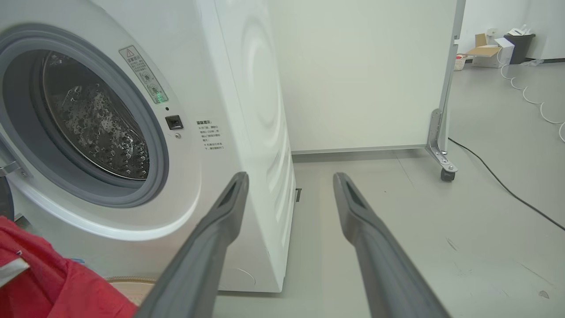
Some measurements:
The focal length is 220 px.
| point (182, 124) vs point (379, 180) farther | point (379, 180) |
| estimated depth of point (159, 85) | 29.7 centimeters |
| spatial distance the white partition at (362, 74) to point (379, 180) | 41.0 centimeters |
